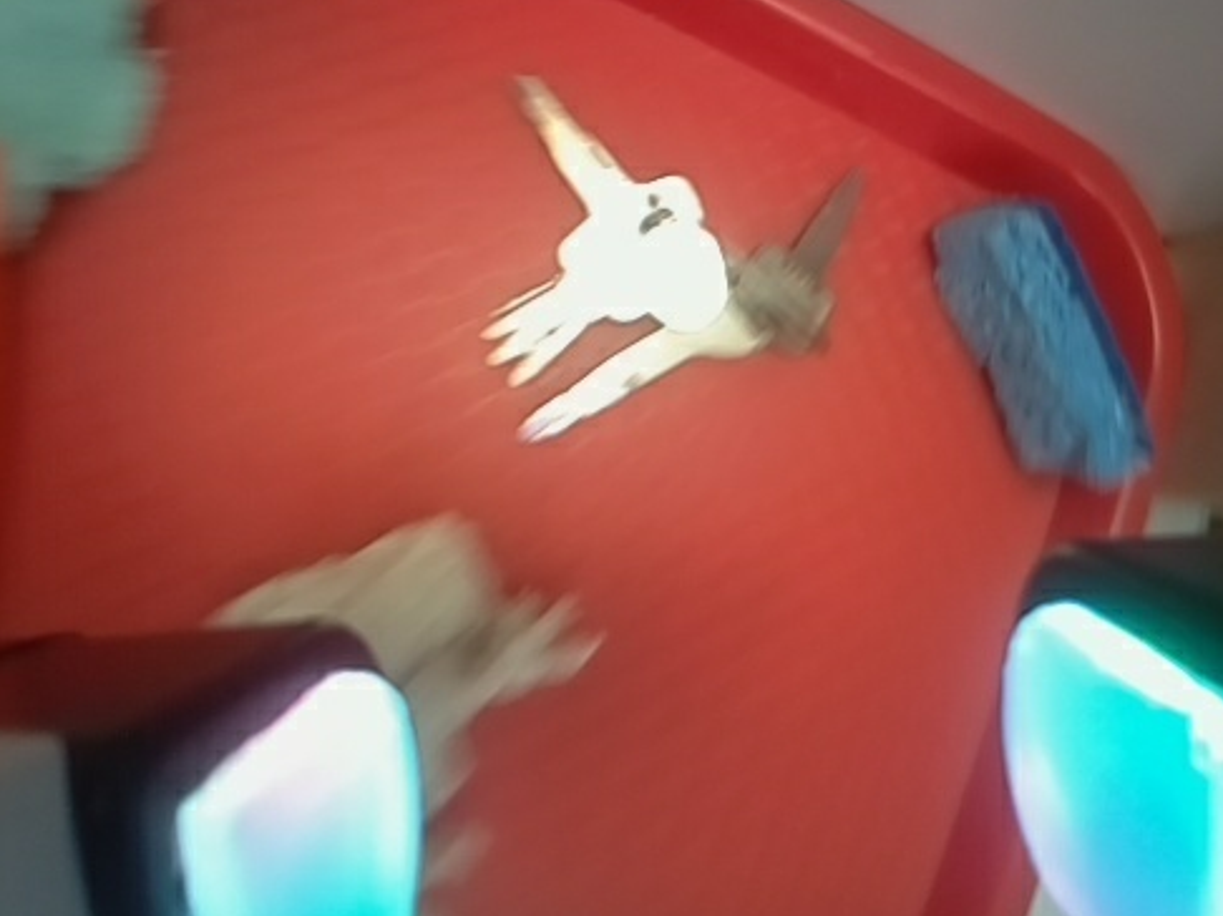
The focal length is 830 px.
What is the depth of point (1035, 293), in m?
0.193
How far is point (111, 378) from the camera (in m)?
0.158
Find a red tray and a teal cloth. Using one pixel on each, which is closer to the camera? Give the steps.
Red tray: at (801, 542), depth ≈ 19.5 cm
Teal cloth: at (59, 84), depth ≈ 15.0 cm
Compare the depths: 15.0 < 19.5
Closer: teal cloth
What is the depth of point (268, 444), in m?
0.165
